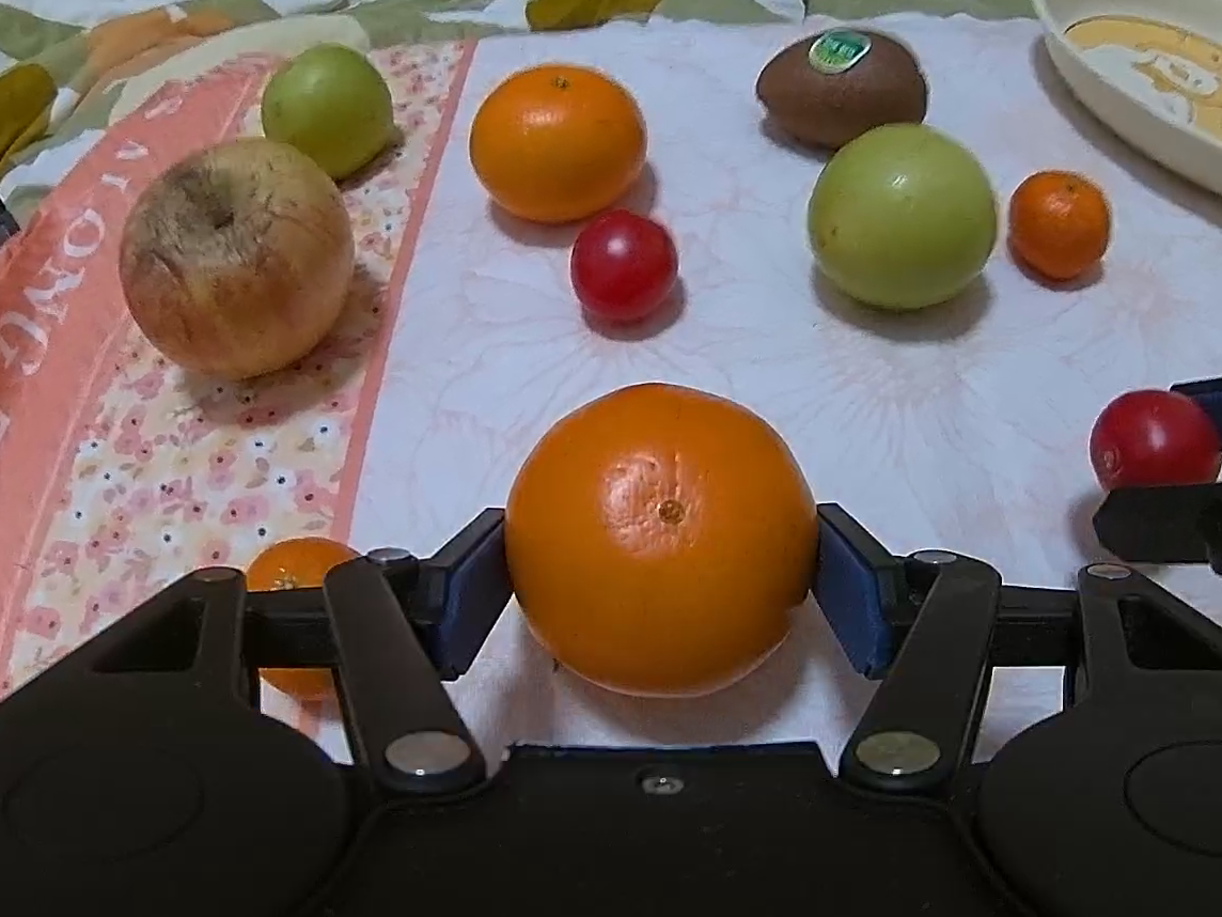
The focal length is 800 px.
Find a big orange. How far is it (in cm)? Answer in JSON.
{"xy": [661, 540], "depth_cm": 12.0}
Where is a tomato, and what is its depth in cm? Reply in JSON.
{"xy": [1153, 440], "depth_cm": 14.8}
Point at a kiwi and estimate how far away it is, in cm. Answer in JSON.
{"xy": [841, 91], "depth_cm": 26.1}
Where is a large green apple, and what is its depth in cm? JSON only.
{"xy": [902, 216], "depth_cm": 20.4}
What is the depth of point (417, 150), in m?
0.30
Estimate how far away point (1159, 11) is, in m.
0.35
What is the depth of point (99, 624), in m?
0.17
